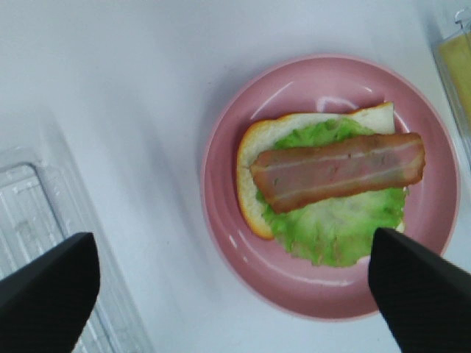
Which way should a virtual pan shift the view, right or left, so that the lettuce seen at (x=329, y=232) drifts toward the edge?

left

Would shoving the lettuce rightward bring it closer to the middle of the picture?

no

